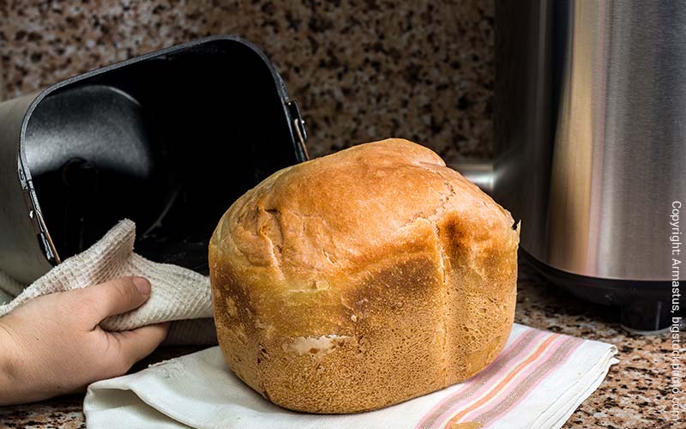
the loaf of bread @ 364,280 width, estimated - 180 mm
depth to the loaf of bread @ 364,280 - 639 mm
